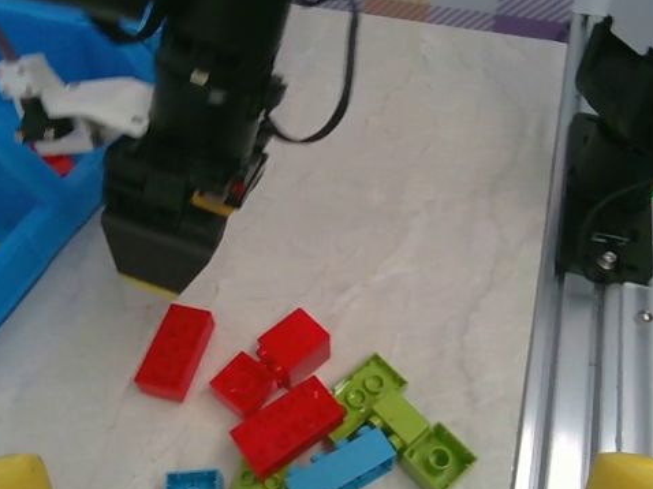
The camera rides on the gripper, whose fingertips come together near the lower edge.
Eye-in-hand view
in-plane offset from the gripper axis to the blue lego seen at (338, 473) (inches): 0.5 to the right, 6.2 down
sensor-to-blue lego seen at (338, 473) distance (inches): 11.9
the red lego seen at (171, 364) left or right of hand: left
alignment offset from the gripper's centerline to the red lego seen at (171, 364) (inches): 3.8 to the left, 5.3 down
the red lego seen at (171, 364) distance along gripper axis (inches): 9.1
